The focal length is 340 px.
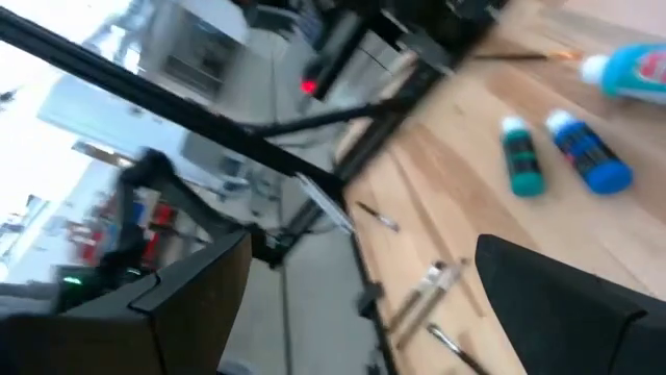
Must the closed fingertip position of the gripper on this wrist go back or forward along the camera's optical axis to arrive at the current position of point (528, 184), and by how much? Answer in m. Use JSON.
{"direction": "forward", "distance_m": 0.251}

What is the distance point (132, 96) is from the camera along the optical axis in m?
0.522

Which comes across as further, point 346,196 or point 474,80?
point 346,196

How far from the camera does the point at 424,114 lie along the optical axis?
1.958 ft

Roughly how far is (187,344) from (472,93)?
0.541 meters

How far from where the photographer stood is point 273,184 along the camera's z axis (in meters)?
3.541

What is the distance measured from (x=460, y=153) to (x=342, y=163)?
292 millimetres

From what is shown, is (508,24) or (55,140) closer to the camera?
(508,24)

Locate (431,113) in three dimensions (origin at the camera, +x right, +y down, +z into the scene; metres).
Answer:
(0.170, -0.131, 0.582)

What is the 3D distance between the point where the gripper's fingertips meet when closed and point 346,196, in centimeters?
59.6

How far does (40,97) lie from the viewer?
131.64 inches

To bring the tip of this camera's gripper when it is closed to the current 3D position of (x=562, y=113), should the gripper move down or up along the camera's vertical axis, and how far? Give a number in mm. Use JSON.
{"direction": "up", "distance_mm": 100}

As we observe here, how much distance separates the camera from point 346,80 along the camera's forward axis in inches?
37.26

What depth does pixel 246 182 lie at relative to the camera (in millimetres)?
3333

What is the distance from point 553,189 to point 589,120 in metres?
0.083

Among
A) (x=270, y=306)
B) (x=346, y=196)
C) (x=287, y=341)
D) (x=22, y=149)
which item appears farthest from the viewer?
(x=22, y=149)

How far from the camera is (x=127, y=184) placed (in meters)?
0.623

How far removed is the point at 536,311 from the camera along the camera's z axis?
0.080m

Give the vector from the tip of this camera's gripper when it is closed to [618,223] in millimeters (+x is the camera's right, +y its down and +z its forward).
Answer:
(248, 13, 193)

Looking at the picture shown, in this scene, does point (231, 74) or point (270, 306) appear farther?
point (231, 74)

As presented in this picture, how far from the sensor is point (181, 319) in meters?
0.067

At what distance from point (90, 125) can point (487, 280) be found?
174.38 inches

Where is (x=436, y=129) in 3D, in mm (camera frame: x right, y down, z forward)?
(171, -97, 555)

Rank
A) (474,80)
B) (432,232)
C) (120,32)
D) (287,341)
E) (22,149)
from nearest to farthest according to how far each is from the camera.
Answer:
(432,232)
(474,80)
(287,341)
(22,149)
(120,32)

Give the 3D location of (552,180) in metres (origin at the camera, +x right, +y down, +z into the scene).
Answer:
(0.240, -0.009, 0.366)

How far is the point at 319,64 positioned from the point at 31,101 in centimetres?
381.5

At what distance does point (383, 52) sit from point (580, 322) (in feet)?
3.104
